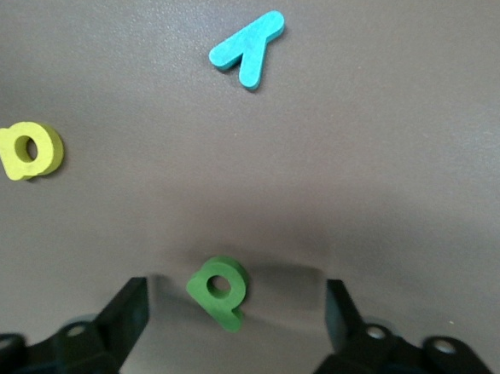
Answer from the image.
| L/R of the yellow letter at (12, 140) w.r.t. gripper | Left |
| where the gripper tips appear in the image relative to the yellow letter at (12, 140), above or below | Below |
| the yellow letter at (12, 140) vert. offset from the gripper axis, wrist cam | Up 0.08 meters |
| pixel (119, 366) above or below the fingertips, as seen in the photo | Below |
